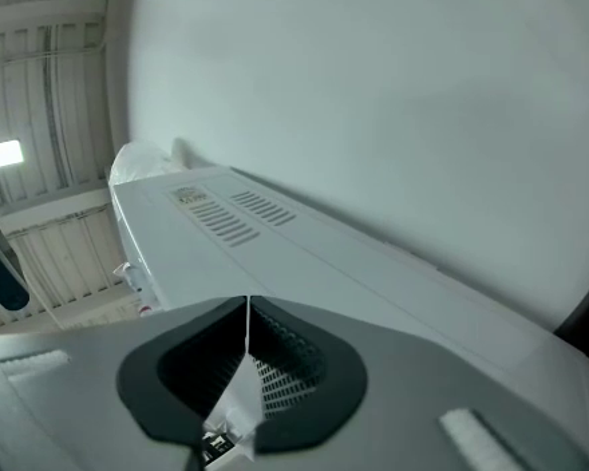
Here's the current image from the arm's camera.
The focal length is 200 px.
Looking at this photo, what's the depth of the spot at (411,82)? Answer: 20.2cm
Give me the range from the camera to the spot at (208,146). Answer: 49.8cm
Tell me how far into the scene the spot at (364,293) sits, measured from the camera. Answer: 19.2cm
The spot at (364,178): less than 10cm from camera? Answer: No
